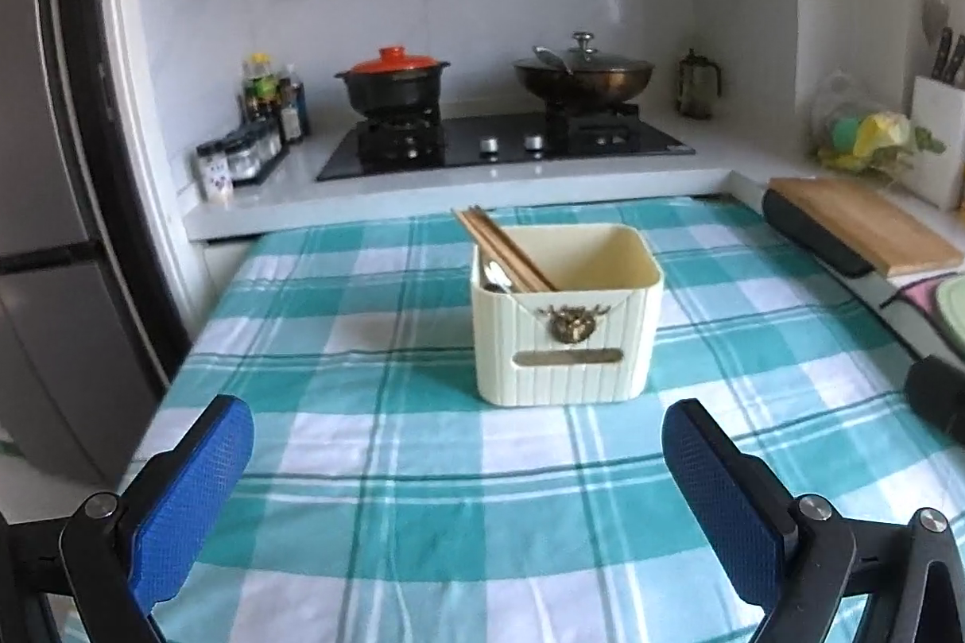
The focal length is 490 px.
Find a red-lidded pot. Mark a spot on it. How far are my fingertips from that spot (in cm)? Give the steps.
Where the fingertips would meet: pixel (453, 389), depth ~ 13.1 cm
Red-lidded pot: pixel (389, 85), depth ~ 96.9 cm
Ahead = object depth - fingertip depth = 96.9 - 13.1 = 83.8 cm
Right of the fingertips ~ -13.4 cm
Down from the fingertips ~ -40.1 cm
Straight-line distance = sqrt(ahead**2 + right**2 + down**2) = sqrt(83.8**2 + (-13.4)**2 + (-40.1)**2) = 93.9 cm
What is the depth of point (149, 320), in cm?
83.8
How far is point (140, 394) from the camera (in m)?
0.93
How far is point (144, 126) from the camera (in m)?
0.68
